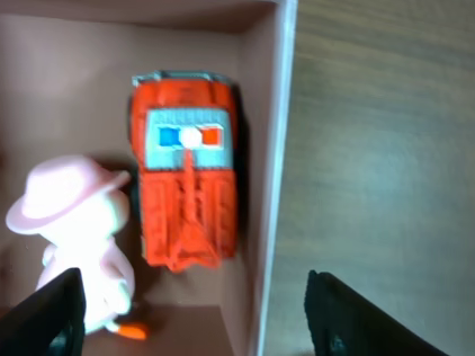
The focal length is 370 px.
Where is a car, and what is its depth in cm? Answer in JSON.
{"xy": [181, 106], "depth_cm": 17.9}
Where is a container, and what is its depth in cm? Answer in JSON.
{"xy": [1, 45], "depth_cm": 21.6}
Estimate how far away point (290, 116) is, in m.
0.248
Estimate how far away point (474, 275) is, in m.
0.287
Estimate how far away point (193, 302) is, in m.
0.257
